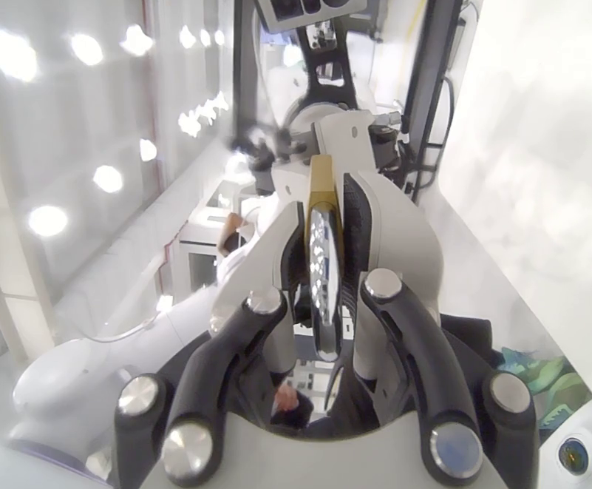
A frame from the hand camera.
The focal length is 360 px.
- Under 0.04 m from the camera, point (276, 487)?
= No
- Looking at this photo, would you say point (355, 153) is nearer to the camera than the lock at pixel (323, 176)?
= No
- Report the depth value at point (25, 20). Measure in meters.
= 3.23
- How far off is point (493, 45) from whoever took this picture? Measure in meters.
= 0.35
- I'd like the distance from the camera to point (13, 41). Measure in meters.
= 3.20
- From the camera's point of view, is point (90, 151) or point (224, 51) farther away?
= point (224, 51)
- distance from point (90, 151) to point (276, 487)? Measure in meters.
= 4.99
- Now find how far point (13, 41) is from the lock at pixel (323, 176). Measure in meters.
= 4.43
